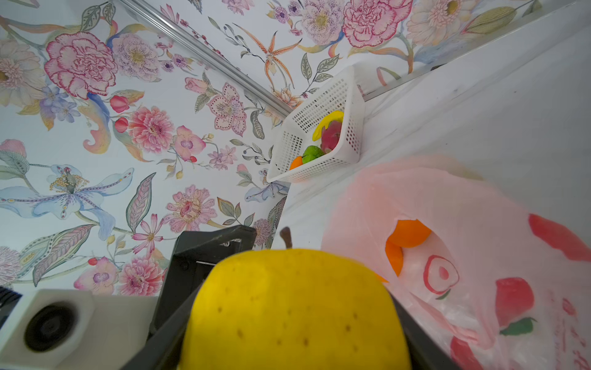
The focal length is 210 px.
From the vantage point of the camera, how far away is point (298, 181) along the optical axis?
28.21 inches

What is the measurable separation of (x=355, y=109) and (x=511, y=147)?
29.6 cm

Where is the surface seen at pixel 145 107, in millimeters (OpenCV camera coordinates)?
(-433, -196, 623)

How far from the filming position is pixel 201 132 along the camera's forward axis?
0.70 m

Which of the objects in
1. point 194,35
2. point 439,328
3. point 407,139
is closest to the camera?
point 439,328

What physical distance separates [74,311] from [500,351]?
0.39m

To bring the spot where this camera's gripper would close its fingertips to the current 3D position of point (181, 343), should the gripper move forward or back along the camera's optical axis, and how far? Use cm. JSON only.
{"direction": "back", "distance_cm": 2.0}

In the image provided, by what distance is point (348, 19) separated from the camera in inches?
18.63

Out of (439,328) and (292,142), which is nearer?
(439,328)

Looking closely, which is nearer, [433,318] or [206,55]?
[433,318]

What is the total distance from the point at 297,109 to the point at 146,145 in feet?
1.59

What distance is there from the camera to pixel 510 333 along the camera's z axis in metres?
0.23

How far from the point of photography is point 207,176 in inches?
27.71

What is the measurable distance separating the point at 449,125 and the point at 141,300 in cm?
48.5

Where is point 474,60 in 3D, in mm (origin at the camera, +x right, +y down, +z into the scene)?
(343, -200, 379)

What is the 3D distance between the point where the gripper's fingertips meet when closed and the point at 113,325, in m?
0.12

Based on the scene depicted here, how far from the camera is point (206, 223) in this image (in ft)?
2.27

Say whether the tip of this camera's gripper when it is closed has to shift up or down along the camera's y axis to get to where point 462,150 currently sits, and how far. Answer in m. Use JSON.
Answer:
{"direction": "up", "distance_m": 0.093}

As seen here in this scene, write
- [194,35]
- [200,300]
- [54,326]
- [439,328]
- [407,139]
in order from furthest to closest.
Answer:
[194,35] > [407,139] > [439,328] > [54,326] > [200,300]

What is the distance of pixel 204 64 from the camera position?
0.72 meters

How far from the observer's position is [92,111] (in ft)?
1.83

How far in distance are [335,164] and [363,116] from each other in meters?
0.15

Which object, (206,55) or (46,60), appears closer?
(46,60)

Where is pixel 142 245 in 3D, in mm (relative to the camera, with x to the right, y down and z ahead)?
(-423, 184, 598)

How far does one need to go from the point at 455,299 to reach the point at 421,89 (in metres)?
0.38

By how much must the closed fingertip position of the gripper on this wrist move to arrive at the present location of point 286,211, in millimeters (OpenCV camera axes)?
(-10, 60, 637)

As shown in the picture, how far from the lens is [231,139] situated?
2.482 feet
